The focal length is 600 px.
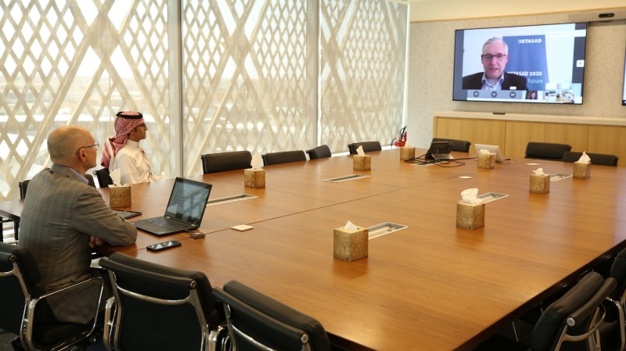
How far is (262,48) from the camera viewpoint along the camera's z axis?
6.94m

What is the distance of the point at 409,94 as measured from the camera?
920 cm

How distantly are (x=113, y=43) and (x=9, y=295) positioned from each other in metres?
3.74

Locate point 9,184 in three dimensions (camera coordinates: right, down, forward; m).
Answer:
(-2.54, 0.08, 5.06)

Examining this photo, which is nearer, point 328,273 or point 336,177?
point 328,273

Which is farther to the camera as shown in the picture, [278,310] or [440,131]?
[440,131]

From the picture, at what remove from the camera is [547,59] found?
7.57 m

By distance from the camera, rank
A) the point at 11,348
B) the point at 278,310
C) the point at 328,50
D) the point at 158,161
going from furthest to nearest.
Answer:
1. the point at 328,50
2. the point at 158,161
3. the point at 11,348
4. the point at 278,310

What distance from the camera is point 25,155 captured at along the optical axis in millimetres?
5141

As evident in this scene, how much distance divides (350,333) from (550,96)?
6819mm

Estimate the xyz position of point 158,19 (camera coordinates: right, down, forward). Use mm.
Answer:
(-1519, -1538, 5938)

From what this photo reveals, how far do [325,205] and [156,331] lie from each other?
1.44 m

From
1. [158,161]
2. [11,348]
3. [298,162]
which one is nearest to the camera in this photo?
[11,348]

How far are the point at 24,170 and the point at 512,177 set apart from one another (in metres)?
3.96

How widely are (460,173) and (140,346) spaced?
3.00m

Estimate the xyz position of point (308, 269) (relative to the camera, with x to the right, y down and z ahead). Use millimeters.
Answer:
(-15, 334, 2150)

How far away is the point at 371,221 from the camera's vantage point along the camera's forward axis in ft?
9.48

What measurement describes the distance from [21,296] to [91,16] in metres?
3.79

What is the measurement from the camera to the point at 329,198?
3.48 meters

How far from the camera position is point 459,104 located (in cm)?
860

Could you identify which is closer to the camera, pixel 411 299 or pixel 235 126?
pixel 411 299

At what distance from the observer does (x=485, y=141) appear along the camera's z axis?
7898 mm

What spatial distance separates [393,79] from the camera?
9141 millimetres
